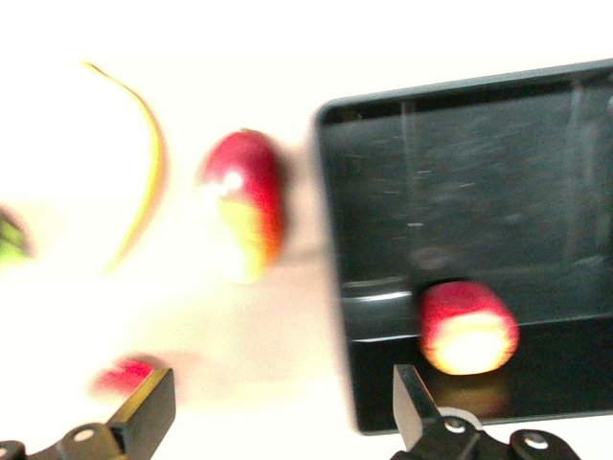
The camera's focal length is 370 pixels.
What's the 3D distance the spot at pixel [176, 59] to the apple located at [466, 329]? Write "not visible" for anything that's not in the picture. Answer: 11.8 inches.
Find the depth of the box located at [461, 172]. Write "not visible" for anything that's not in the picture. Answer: 11.9 inches.
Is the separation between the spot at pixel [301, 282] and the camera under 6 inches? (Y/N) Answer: N.
